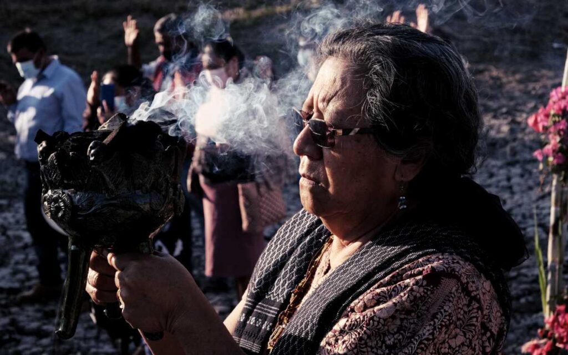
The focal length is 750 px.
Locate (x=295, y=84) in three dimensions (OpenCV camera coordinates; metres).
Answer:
(0.05, -0.42, 3.39)

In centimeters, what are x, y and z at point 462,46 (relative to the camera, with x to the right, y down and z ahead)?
(371, -271, 1563)

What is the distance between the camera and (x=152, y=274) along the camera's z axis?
215 cm

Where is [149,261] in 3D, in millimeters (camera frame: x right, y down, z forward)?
(-392, 245, 2195)

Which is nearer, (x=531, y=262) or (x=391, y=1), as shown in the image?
(x=391, y=1)

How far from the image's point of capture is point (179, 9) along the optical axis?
58.6 feet

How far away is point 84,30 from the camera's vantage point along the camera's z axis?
18.6 metres

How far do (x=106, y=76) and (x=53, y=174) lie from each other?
398 centimetres

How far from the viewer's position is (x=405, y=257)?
2086 mm

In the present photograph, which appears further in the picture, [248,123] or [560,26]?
[560,26]

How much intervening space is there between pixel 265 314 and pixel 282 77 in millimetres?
1489

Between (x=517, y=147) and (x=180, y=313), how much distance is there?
388 inches

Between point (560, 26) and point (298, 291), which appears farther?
point (560, 26)

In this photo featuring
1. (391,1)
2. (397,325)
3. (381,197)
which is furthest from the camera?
(391,1)

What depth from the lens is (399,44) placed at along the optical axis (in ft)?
7.20

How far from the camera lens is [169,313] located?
7.11 ft

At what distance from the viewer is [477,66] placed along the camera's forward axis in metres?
15.1

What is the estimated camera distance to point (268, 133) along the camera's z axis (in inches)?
138

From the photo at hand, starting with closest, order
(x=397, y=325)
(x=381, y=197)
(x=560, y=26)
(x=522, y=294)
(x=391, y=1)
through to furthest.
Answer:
(x=397, y=325), (x=381, y=197), (x=391, y=1), (x=522, y=294), (x=560, y=26)

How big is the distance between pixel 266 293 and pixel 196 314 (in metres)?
0.45

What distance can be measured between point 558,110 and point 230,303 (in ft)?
10.5

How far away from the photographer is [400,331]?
1.94m

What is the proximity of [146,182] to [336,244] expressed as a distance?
0.65m
